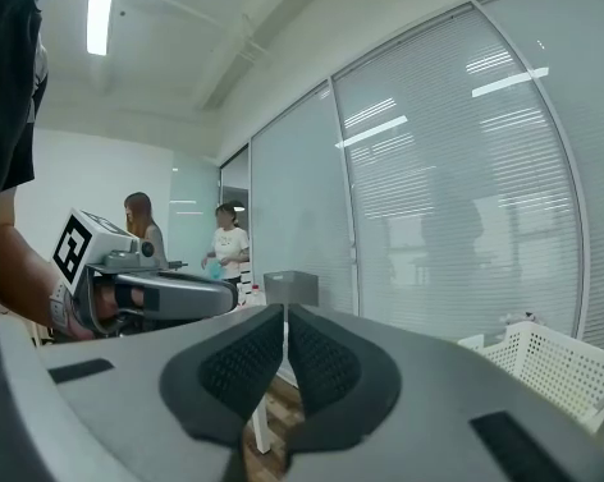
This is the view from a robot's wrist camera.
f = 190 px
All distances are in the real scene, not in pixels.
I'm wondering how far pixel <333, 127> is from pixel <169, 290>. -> 1.31 m
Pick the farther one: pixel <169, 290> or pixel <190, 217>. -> pixel <190, 217>
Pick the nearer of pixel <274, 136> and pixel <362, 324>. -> pixel <362, 324>
